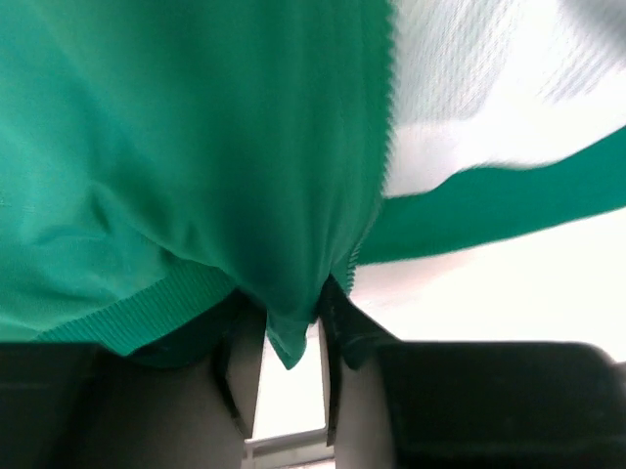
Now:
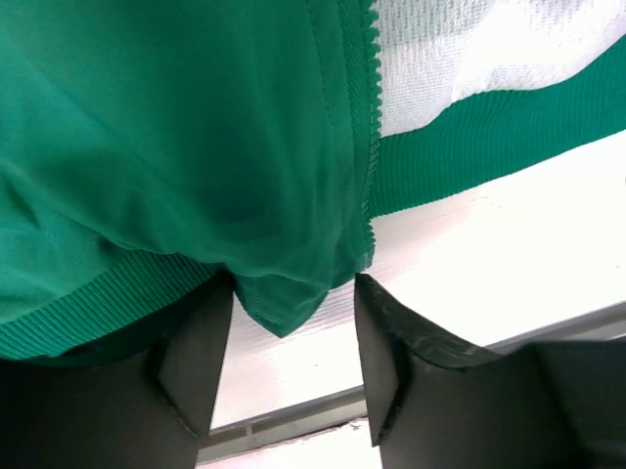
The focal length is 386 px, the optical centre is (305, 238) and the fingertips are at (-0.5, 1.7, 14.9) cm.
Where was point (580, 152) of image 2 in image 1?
[576, 225]
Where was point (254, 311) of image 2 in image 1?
[272, 334]
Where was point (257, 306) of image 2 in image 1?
[275, 329]
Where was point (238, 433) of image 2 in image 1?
[239, 455]
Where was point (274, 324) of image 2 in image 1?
[285, 353]
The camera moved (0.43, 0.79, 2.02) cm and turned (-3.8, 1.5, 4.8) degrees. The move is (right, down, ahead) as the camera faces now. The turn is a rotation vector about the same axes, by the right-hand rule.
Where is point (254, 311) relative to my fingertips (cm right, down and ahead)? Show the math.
Match in image 1: (272, 334)
Lens distortion: small
With the camera's turn undone = (272, 334) rotated by (3.8, -1.5, -4.8) degrees = (269, 310)
Parallax in x = 269 - 254 = 15 px
Pixels from centre = 269 - 305 = -36 px
Depth = (focal length · move right - pixels from centre · move ahead) / parallax = (386 · 0.43 - (-36) · 2.02) / 15 = (165.98 - (-72.72)) / 15 = 238.7 / 15 = 15.9 cm
Right of the camera = (x - centre x) · depth / focal length = (254 - 305) · 15.9 / 386 = -2.1 cm
Down from the camera = (y - centre y) · depth / focal length = (311 - 238) · 15.9 / 386 = 3.0 cm
Offset = (right, down, depth) - fingertips = (-2.1, 3.0, 15.9) - (-0.5, 1.7, 14.9) = (-1.6, 1.3, 1.0) cm
Between the fingers? maybe
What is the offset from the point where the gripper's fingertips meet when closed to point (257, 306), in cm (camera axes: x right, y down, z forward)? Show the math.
Match in image 1: (275, 329)
Lens distortion: small
With the camera's turn undone = (275, 329) rotated by (3.8, -1.5, -4.8) degrees = (272, 305)
Parallax in x = 272 - 257 = 15 px
Pixels from centre = 272 - 305 = -33 px
Depth = (focal length · move right - pixels from centre · move ahead) / parallax = (386 · 0.43 - (-33) · 2.02) / 15 = (165.98 - (-66.66)) / 15 = 232.64 / 15 = 15.5 cm
Right of the camera = (x - centre x) · depth / focal length = (257 - 305) · 15.5 / 386 = -1.9 cm
Down from the camera = (y - centre y) · depth / focal length = (306 - 238) · 15.5 / 386 = 2.7 cm
Offset = (right, down, depth) - fingertips = (-1.9, 2.7, 15.5) - (-0.5, 1.7, 14.9) = (-1.4, 1.0, 0.6) cm
Between the fingers? maybe
